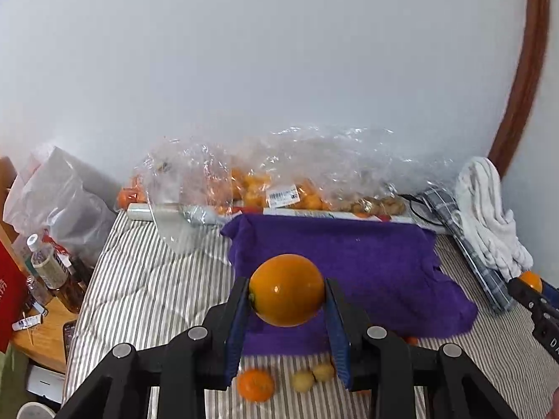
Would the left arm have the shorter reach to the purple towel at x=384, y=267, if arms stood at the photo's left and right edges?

no

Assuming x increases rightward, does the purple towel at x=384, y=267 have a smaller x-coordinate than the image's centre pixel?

no

